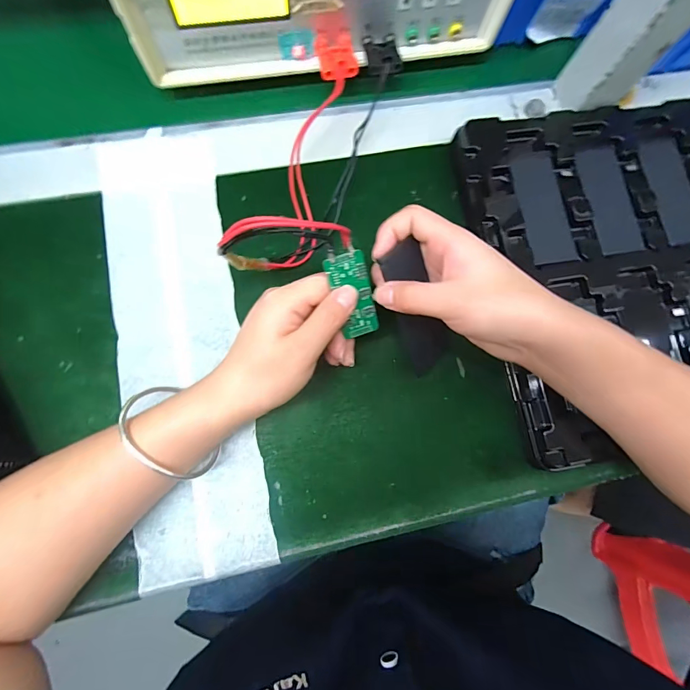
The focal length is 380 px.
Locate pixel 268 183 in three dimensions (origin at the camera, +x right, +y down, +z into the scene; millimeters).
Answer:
(-64, -135, 317)

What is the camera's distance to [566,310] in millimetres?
220

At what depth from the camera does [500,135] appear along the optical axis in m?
0.311

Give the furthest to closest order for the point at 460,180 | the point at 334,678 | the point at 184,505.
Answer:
the point at 460,180 > the point at 184,505 > the point at 334,678

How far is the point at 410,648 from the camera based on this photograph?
0.243 m

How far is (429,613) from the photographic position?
0.895ft

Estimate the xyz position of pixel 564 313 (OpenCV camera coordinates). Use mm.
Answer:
(126, -18, 218)

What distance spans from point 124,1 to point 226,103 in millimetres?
264

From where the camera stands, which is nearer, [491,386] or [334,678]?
[334,678]

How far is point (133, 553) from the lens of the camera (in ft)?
0.849

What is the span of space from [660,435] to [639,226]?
17.9cm

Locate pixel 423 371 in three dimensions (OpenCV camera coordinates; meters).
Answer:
(0.061, 0.021, 0.298)

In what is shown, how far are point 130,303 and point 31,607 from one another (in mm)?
194

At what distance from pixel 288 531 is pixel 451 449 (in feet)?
0.436

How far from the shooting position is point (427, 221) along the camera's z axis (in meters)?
0.237

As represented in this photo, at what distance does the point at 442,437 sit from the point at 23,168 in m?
0.389

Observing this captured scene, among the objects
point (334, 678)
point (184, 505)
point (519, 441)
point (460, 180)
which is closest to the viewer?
point (334, 678)

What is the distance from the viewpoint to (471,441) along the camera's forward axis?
0.293 meters

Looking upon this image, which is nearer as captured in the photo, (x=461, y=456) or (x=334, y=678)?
(x=334, y=678)

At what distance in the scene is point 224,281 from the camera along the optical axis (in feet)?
0.975

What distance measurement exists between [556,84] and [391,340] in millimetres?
282

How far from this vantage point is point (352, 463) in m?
0.280

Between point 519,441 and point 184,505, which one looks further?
point 519,441
